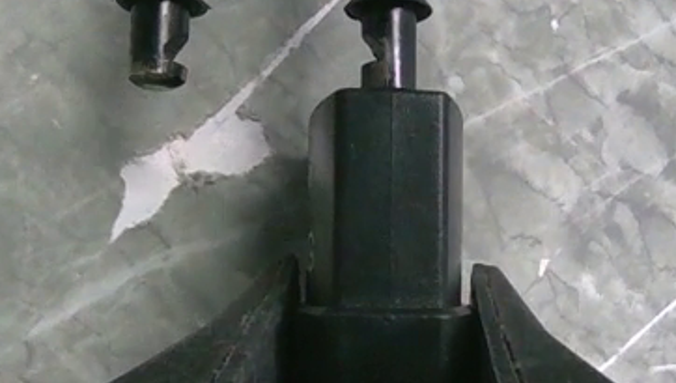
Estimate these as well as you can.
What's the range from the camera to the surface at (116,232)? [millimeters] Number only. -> 146
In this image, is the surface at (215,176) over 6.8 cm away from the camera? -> yes
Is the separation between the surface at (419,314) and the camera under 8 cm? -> no
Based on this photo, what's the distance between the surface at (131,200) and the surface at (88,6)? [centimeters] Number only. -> 3.4
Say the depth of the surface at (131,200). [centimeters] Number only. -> 14.6
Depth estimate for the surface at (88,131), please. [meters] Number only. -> 0.142
